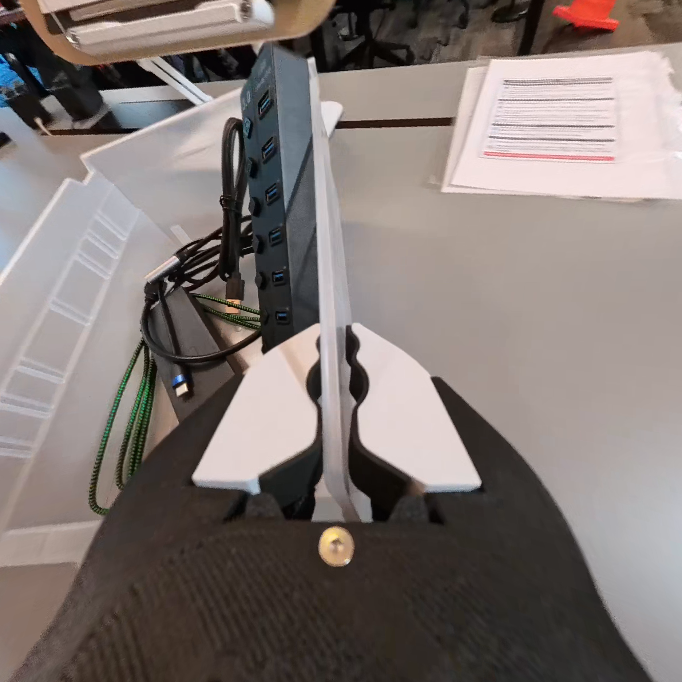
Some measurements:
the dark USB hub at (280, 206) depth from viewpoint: 16.3 centimetres.
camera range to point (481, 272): 24.7 centimetres.
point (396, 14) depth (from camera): 257.4 centimetres.
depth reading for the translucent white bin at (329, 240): 13.7 centimetres.
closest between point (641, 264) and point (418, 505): Point (418, 505).
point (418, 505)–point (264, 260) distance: 15.6 centimetres.
